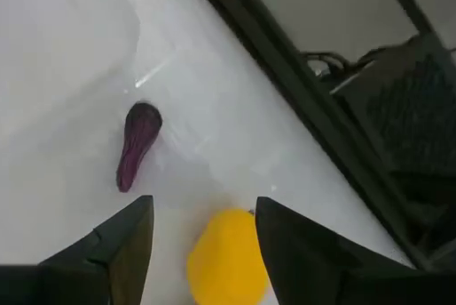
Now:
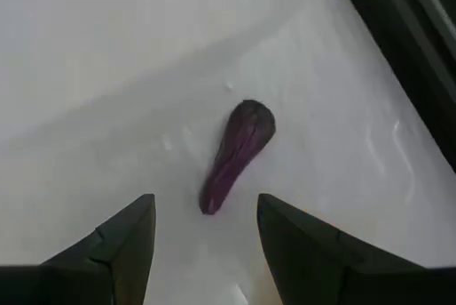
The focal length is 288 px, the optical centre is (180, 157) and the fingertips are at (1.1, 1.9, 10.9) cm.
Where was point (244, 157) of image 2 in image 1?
[142, 147]
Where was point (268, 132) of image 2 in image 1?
[157, 124]
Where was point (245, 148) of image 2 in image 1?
[141, 140]
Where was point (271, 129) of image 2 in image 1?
[160, 121]
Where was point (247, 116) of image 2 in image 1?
[138, 116]
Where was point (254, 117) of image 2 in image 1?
[143, 117]
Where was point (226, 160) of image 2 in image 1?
[128, 150]
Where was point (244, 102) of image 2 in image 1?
[135, 105]
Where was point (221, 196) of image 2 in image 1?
[130, 177]
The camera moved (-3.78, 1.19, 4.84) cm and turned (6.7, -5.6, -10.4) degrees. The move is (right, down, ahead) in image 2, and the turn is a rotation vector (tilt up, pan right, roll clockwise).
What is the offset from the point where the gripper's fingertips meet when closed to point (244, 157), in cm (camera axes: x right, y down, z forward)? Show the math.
Match in image 1: (142, 147)
Lens distortion: small
Without the rotation = (142, 147) rotated by (-6.7, 5.6, 10.4) degrees = (170, 176)
Disparity in x = 170 - 244 = -74 px
Pixels from centre = 170 - 180 = -10 px
Depth = (focal length * move right - pixels from centre * move ahead) / disparity = (288 * (-3.78) - (-10) * 4.84) / (-74) = (-1088.64 - (-48.4)) / (-74) = -1040.24 / (-74) = 14.1 cm
Right of the camera = (x - centre x) * depth / focal length = (244 - 180) * 14.1 / 288 = 3.1 cm
Down from the camera = (y - centre y) * depth / focal length = (157 - 157) * 14.1 / 288 = 0.0 cm
From the fingertips = (right, down, depth) - fingertips = (3.1, 0.0, 14.1) - (1.1, 1.9, 10.9) = (2.0, -1.9, 3.2) cm
Between the fingers? no
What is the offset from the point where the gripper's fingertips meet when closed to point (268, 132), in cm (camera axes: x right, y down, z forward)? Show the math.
Match in image 1: (157, 124)
Lens distortion: small
Without the rotation = (157, 124) rotated by (-6.7, 5.6, 10.4) degrees = (188, 157)
Disparity in x = 188 - 268 = -80 px
Pixels from centre = 188 - 180 = 8 px
Depth = (focal length * move right - pixels from centre * move ahead) / disparity = (288 * (-3.78) - 8 * 4.84) / (-80) = (-1088.64 - 38.72) / (-80) = -1127.36 / (-80) = 14.1 cm
Right of the camera = (x - centre x) * depth / focal length = (268 - 180) * 14.1 / 288 = 4.3 cm
Down from the camera = (y - centre y) * depth / focal length = (132 - 157) * 14.1 / 288 = -1.2 cm
From the fingertips = (right, down, depth) - fingertips = (4.3, -1.2, 14.1) - (1.1, 1.9, 10.9) = (3.2, -3.1, 3.2) cm
Between the fingers? no
